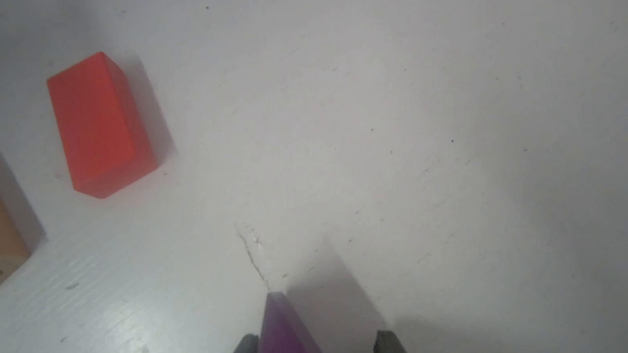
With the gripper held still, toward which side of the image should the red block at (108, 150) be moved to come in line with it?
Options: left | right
right

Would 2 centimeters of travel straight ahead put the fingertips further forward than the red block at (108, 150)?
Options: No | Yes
No

